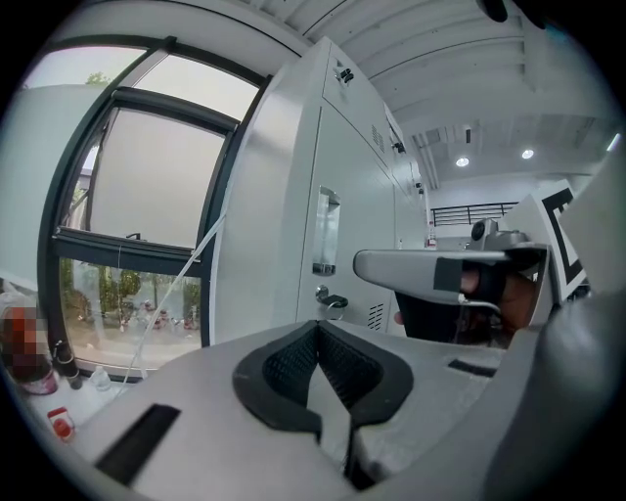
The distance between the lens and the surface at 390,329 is 35.1 centimeters.
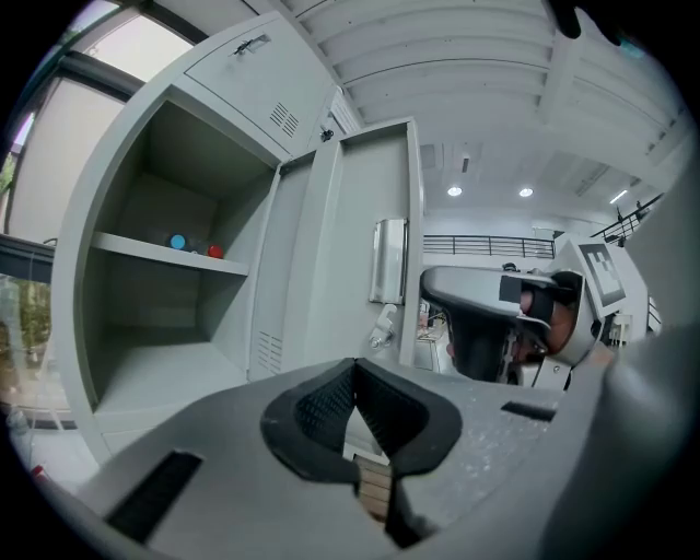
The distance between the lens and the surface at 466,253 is 572.8 centimeters.
